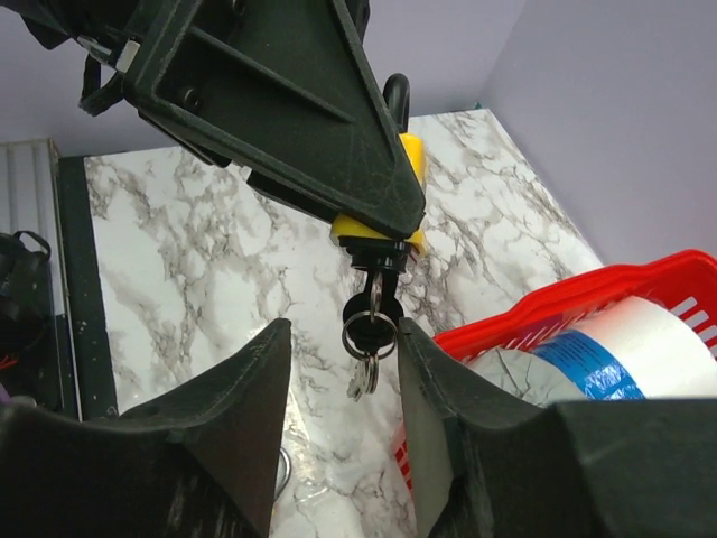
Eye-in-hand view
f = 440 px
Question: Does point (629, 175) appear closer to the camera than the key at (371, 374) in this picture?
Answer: No.

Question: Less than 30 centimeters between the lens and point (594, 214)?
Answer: No.

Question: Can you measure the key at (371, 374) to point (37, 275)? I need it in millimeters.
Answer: 516 millimeters.

